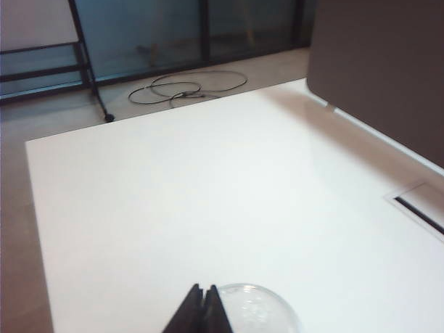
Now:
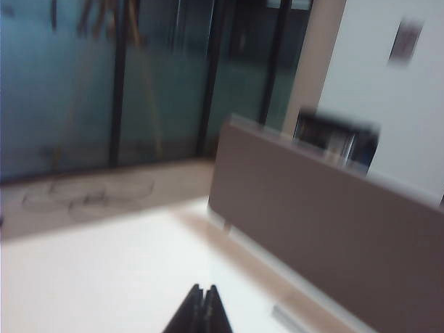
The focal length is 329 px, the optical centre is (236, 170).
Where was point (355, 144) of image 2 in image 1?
out of view
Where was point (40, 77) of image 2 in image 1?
out of view
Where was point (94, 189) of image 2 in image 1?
[190, 86]
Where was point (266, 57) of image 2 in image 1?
out of view
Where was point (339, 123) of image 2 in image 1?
out of view
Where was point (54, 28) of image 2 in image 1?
out of view
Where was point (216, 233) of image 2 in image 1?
[317, 113]
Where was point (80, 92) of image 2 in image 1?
out of view
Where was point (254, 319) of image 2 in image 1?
[368, 210]
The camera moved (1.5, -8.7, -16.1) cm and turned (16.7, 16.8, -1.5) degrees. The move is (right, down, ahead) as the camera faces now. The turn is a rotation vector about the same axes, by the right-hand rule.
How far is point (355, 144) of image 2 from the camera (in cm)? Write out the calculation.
Match in image 1: out of view, so can't triangulate
Depth ≈ 125.0 cm
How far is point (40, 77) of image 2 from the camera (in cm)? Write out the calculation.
Match in image 1: out of view, so can't triangulate
Depth ≈ 248.6 cm
